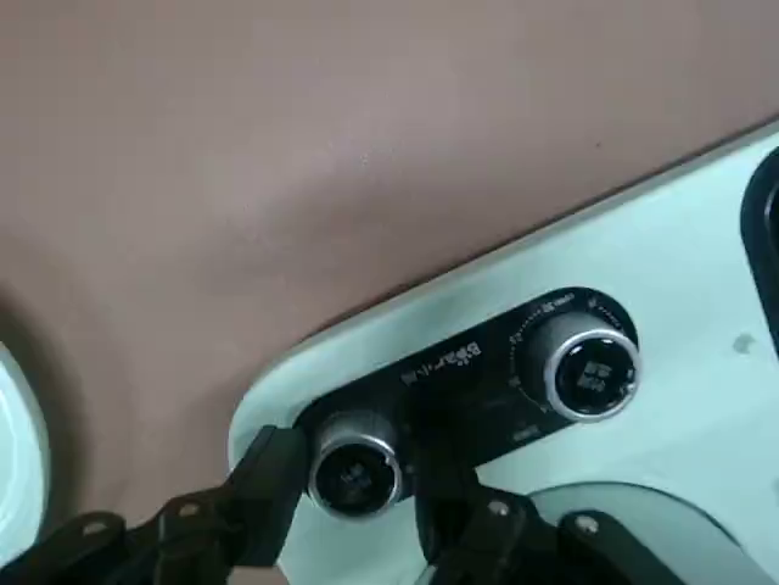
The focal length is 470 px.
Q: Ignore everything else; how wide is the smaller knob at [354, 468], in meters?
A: 0.027 meters.
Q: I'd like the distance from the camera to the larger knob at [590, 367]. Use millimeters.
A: 142 millimeters.
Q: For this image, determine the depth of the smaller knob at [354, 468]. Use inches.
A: 5.7 inches.
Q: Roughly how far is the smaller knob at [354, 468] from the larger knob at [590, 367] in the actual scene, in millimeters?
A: 78 millimeters.
